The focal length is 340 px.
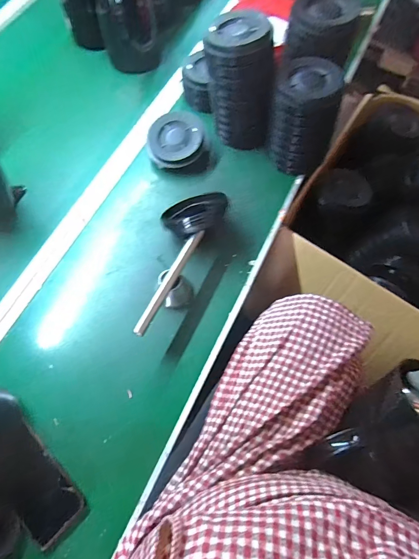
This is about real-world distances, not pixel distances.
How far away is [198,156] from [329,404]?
0.51 m

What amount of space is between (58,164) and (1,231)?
0.619ft

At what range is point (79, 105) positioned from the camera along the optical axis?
811 millimetres

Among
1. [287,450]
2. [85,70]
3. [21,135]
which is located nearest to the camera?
[287,450]

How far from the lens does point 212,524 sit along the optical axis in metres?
0.26

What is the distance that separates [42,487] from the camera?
0.48m

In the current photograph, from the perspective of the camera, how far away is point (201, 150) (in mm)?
689

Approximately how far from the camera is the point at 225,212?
2.007 ft

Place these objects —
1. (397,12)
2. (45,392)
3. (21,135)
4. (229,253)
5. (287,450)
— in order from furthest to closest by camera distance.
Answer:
1. (397,12)
2. (21,135)
3. (229,253)
4. (45,392)
5. (287,450)

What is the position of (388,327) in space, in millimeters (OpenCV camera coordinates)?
(336, 91, 645)

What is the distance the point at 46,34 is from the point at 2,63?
140mm

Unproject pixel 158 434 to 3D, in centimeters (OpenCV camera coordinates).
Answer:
(-7.8, 23.4, 52.0)

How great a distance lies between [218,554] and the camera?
227mm

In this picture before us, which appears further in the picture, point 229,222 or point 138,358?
point 229,222

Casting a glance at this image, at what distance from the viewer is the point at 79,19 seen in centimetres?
79.7

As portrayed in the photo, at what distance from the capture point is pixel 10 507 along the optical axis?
0.47 meters

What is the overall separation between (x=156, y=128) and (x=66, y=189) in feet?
0.74

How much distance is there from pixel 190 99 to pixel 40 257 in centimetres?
46.4

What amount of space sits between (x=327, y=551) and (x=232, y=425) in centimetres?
19.7

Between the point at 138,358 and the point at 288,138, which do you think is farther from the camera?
the point at 288,138

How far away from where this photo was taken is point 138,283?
1.997 feet

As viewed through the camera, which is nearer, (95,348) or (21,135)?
(95,348)

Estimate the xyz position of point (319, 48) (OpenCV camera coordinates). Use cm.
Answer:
(20.2, -42.5, 63.2)
